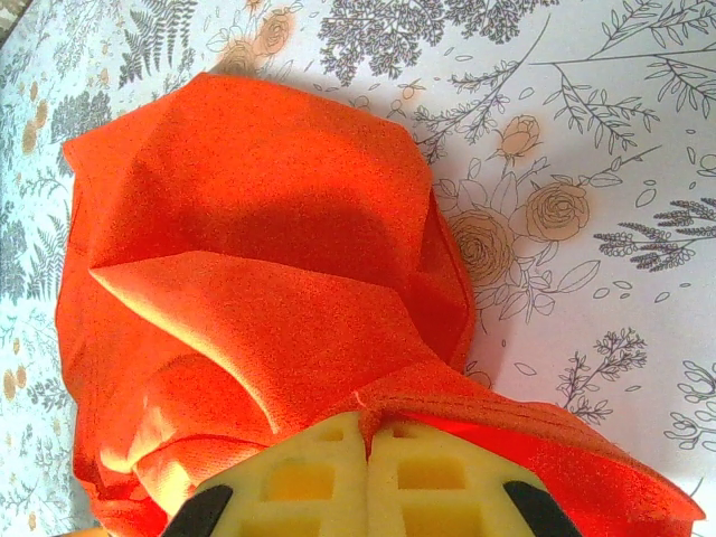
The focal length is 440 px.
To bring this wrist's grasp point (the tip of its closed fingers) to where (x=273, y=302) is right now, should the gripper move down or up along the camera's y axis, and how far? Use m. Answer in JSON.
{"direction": "up", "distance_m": 0.023}

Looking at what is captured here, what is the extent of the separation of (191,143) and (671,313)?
27.2 cm

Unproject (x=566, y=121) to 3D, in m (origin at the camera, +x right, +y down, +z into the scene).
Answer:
(0.091, -0.065, 0.192)

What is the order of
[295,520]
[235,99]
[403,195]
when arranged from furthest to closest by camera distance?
[235,99] → [403,195] → [295,520]

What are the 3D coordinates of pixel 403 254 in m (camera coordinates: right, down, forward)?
(0.020, -0.007, 0.209)

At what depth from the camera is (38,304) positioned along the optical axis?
0.495 m

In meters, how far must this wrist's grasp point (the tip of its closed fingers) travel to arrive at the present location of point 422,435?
0.019

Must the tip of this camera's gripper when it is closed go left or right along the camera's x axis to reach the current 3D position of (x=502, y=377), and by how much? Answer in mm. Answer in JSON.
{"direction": "right", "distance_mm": 66}

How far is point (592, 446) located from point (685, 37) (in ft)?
0.539

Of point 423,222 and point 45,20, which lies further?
point 45,20

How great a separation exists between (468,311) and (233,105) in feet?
0.626

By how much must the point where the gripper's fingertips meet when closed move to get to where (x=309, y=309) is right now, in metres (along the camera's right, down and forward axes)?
(-0.020, -0.021, 0.067)

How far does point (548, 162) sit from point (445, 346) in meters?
0.096

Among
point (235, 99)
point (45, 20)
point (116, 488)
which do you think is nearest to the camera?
point (235, 99)

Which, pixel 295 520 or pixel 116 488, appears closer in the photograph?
pixel 295 520

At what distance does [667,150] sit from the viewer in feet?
0.562

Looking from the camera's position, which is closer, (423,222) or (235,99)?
(423,222)

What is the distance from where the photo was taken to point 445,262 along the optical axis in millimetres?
212

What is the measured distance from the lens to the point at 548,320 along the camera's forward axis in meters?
0.195

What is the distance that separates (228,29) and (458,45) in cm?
18.7

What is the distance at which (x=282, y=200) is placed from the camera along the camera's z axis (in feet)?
0.800

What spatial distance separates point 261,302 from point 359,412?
0.084 meters

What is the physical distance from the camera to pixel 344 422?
84 mm

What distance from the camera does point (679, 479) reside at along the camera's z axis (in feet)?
0.551

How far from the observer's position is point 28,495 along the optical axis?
0.502m

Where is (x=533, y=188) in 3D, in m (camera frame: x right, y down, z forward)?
(0.079, -0.036, 0.199)

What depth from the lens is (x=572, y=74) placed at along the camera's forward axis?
19.1cm
